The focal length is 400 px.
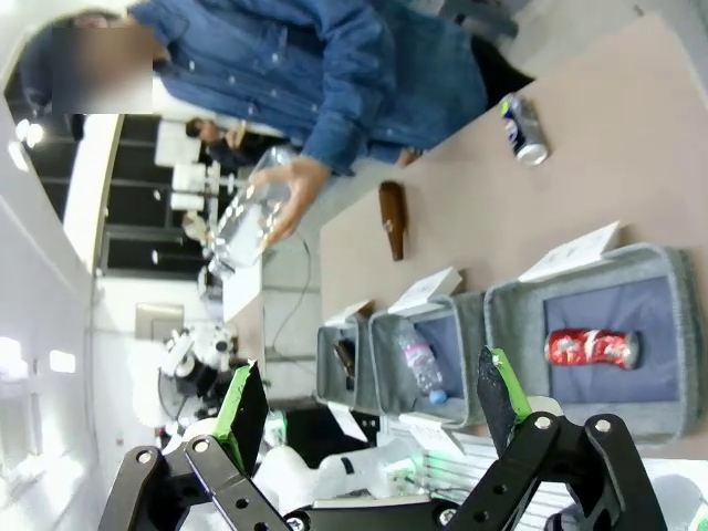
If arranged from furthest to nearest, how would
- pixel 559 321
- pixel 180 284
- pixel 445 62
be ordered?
pixel 180 284, pixel 445 62, pixel 559 321

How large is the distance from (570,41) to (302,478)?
1.863 metres

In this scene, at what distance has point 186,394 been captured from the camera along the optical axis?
2.141 ft

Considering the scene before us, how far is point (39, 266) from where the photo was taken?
277.4 centimetres

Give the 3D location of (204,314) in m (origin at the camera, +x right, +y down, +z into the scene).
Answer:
(-2.276, 0.641, 5.862)

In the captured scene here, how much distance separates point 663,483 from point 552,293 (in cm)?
36.9

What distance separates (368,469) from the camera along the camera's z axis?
1.016 meters

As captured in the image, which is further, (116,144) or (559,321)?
(116,144)

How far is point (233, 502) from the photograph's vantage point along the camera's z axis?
0.078m

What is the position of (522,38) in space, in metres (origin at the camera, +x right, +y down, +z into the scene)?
(0.793, -1.099, 1.551)

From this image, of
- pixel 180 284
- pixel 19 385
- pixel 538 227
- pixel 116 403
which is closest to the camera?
pixel 538 227

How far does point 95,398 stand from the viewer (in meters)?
4.600

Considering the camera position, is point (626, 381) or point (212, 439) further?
point (626, 381)

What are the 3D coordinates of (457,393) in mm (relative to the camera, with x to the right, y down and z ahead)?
(200, 231, 734)

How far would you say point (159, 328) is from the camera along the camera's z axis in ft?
17.943

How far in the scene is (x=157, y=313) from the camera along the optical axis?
551.8 centimetres

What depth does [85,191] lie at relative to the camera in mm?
5235

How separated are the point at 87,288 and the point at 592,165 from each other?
5930 mm

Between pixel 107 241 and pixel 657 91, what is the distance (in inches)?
260.39

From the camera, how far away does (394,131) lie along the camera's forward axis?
2.780 feet

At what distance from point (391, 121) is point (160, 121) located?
694.1cm

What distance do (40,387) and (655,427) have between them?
3802 millimetres

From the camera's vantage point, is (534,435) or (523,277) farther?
(523,277)
